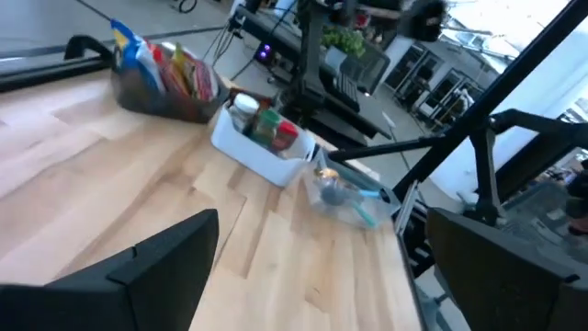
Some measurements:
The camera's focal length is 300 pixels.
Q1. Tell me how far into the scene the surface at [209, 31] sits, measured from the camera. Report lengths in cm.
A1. 420 cm

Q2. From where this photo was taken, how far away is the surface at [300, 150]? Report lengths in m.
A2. 0.66 m

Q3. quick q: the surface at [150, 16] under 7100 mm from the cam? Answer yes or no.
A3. yes

